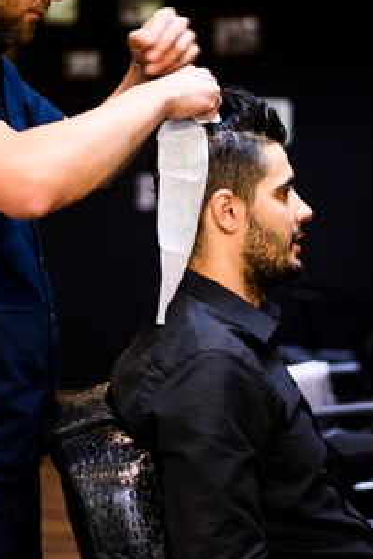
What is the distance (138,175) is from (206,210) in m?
4.95

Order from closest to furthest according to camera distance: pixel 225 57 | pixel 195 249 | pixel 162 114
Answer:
pixel 162 114 → pixel 195 249 → pixel 225 57

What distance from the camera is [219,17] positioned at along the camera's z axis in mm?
6817

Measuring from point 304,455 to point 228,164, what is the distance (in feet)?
1.42

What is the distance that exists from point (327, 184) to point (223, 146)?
4.95 meters

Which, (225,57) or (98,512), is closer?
(98,512)

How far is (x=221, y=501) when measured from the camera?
1762 millimetres

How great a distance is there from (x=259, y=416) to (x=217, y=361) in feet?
0.32

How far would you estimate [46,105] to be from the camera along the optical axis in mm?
2170

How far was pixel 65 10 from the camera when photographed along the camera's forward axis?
22.6ft

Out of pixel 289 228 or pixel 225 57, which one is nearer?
pixel 289 228

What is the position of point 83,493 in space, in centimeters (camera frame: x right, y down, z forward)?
(-14, 29, 181)

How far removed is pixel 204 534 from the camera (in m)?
1.76

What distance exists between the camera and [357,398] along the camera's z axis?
4.39m

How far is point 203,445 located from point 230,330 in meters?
0.22

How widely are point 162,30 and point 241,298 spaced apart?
0.42 metres

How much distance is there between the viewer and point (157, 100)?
1687 millimetres

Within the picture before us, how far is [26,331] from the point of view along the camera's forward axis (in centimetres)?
182

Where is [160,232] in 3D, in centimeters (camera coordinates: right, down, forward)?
(-4, -7, 187)

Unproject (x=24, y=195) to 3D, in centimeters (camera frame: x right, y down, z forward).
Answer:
(-19, -10, 159)

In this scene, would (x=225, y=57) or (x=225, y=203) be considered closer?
(x=225, y=203)

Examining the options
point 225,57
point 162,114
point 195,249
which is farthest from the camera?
point 225,57

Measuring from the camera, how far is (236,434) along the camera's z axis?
179 cm
